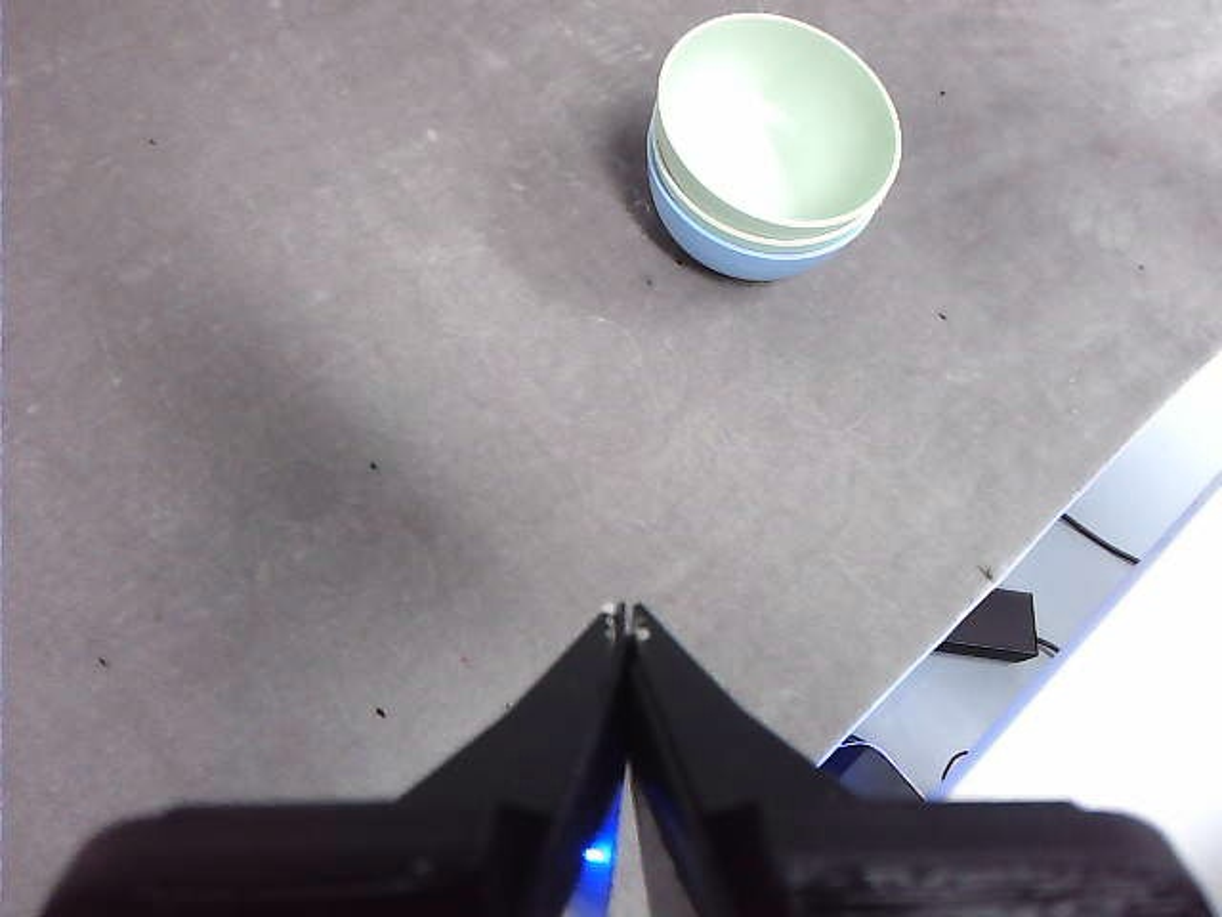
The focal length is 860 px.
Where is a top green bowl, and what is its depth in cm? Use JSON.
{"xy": [778, 134], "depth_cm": 55.6}
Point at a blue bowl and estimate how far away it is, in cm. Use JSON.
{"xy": [722, 256], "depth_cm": 49.7}
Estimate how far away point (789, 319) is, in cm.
52.5
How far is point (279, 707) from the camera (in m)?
0.396
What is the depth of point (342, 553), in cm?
42.7
